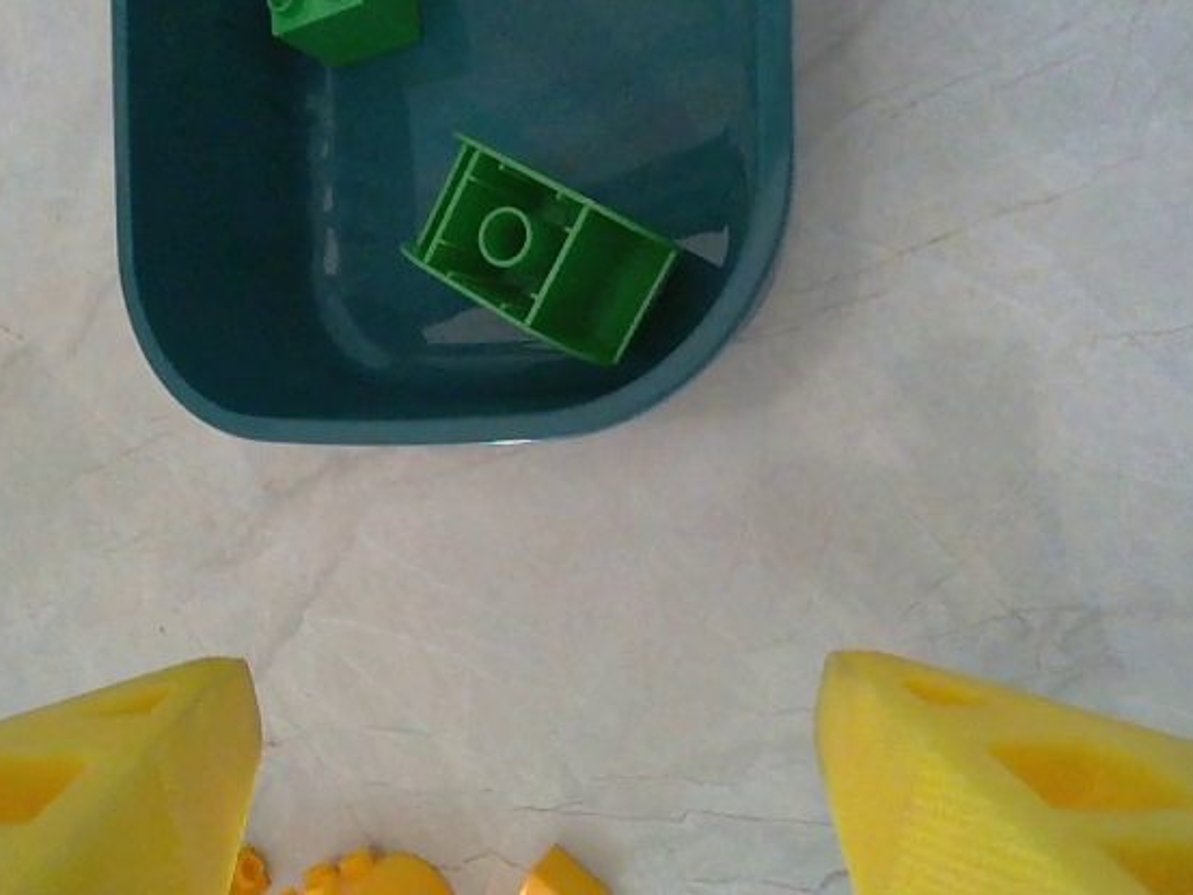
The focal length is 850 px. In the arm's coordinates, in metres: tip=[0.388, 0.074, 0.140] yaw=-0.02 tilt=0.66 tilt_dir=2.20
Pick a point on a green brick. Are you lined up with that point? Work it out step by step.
Green brick: at (346, 1)
Going straight down, the gripper lands at: (754, 548)
Error right in the image ≈ -0.097 m
Error up in the image ≈ 0.145 m
Image right, in the arm's axes = (cos(yaw), sin(yaw)) = (cos(-0.02), sin(-0.02)) = (1.000, -0.020)
Image up, in the arm's axes = (-sin(yaw), cos(yaw)) = (0.020, 1.000)
Move = error right × image right + error up × image up = -0.097 × (1.000, -0.020) + 0.145 × (0.020, 1.000) = (-0.094, 0.147) m
New position = tip + move = (0.388, 0.074) + (-0.094, 0.147) = (0.294, 0.221) m
Length of the move = √((-0.094)² + 0.147²) = 0.174 m
Lined up (within 0.02 m)? 0.174 ≥ 0.02, so no
